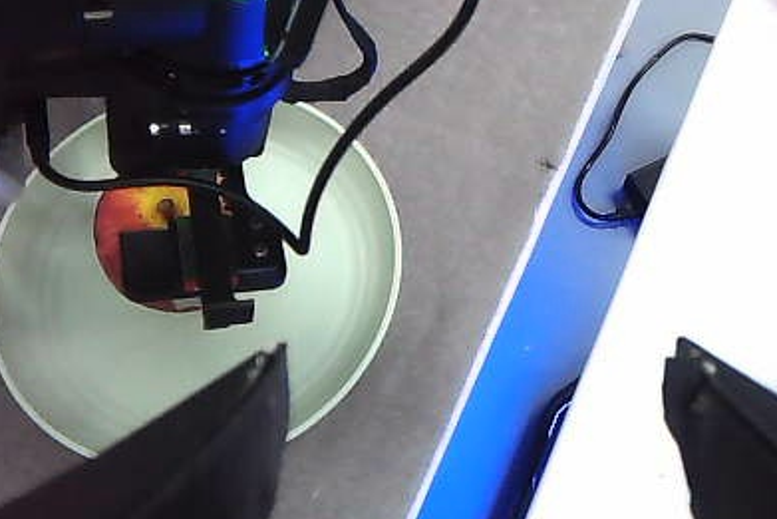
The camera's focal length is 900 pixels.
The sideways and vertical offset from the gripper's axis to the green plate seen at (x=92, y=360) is 189 mm to the left and 162 mm down.
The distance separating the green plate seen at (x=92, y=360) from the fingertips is 367 mm.
